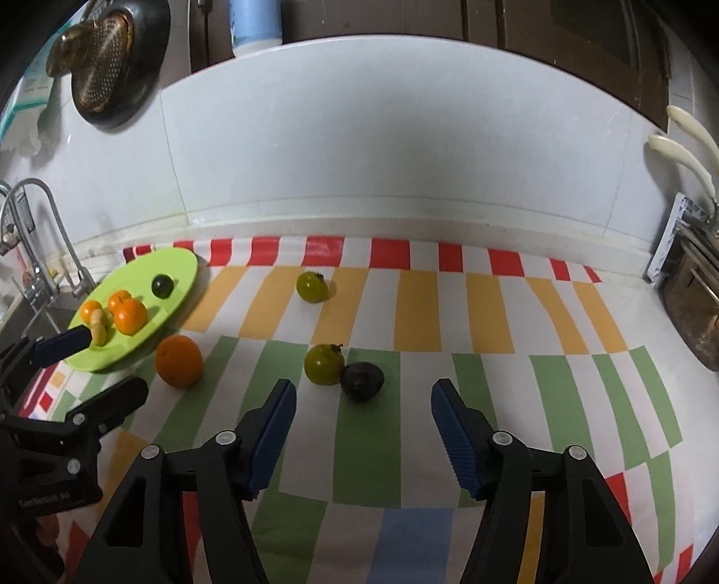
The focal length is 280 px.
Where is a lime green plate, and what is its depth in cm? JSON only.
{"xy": [178, 262], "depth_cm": 29.3}
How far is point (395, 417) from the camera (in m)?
0.17
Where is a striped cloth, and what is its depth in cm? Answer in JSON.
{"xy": [363, 499], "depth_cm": 12.6}
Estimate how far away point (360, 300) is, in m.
0.25
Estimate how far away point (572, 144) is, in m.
0.20
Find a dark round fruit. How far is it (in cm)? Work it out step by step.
Location: (360, 380)
Opposite edges: (345, 392), (378, 367)
Size in pixels = √((378 - 345)² + (392 - 367)²) = 41 px
Physical size ≈ 2.6 cm
Distance from the camera = focal length × physical size / size in pixels = 280 × 2.6 / 41 = 17.8 cm
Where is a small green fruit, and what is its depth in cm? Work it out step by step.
Location: (323, 361)
Opposite edges: (324, 344), (324, 385)
Size in pixels = 385 - 344 = 41 px
Physical size ≈ 2.7 cm
Distance from the camera = focal length × physical size / size in pixels = 280 × 2.7 / 41 = 18.4 cm
